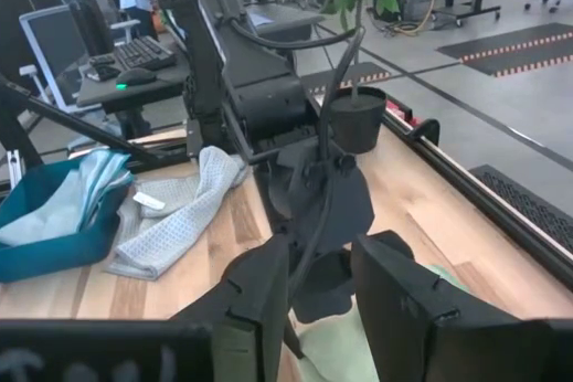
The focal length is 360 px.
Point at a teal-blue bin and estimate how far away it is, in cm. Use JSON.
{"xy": [12, 264], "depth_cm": 51.2}
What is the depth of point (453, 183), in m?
0.579
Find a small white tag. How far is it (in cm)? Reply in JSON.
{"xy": [142, 199], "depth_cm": 60.4}
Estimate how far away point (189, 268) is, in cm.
50.8
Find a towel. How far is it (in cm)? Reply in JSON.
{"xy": [155, 247], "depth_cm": 53.2}
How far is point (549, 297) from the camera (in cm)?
39.7
